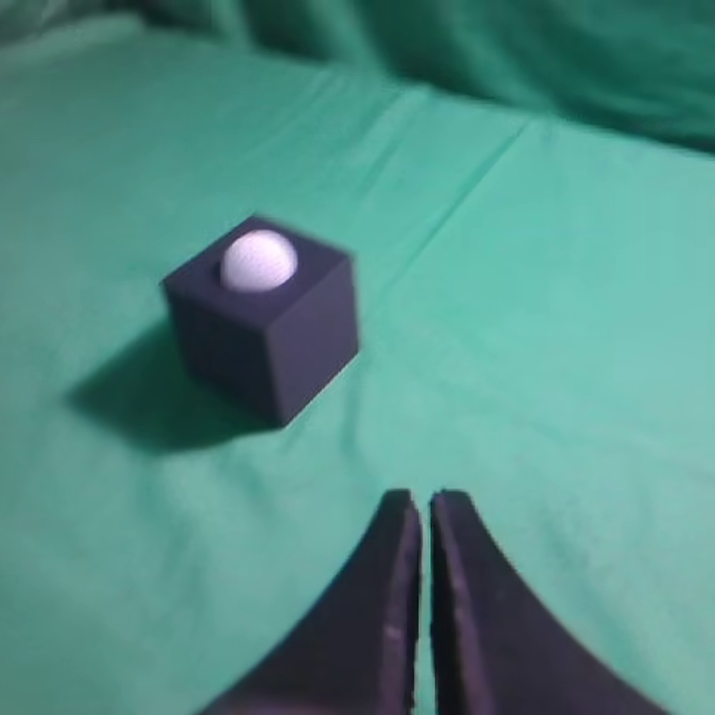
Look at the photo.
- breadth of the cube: 4.8 in.
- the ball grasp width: 1.6 in.
